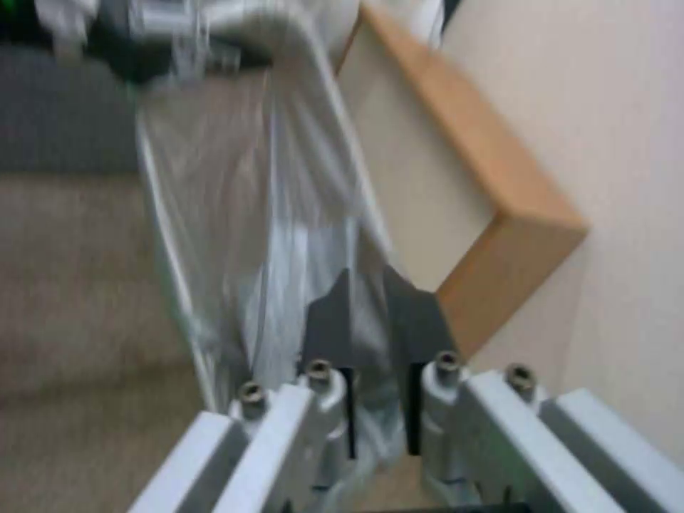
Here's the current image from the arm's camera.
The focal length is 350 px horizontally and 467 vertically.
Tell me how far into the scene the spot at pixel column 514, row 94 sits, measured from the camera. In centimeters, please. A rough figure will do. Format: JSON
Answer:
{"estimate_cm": 72}
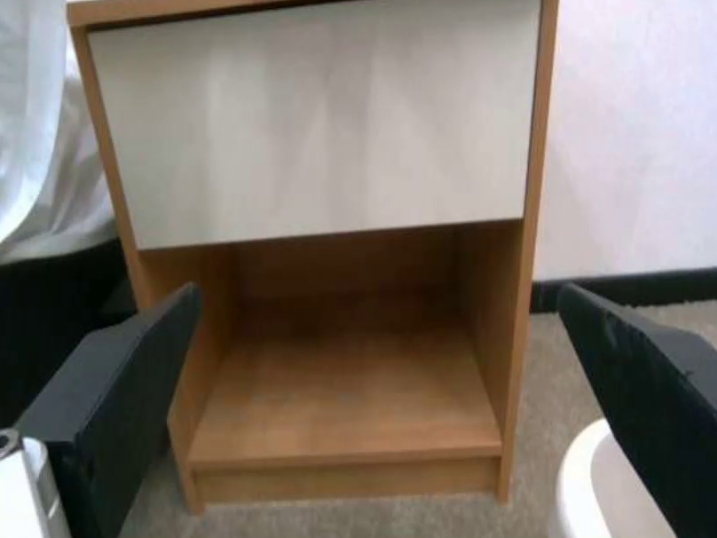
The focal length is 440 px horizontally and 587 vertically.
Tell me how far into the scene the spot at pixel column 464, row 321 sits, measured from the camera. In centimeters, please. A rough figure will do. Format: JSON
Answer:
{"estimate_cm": 65}
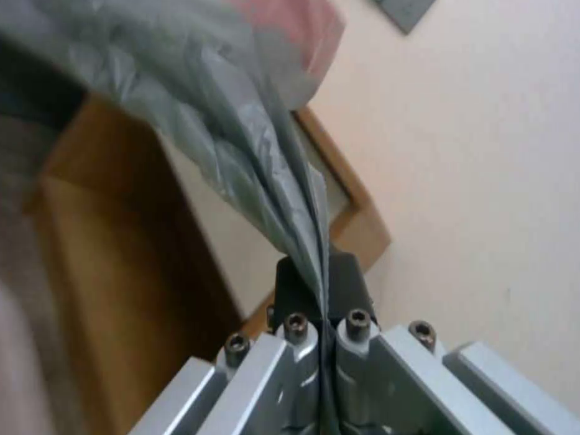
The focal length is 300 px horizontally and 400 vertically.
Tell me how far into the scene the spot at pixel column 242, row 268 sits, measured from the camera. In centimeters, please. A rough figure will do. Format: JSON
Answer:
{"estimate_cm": 33}
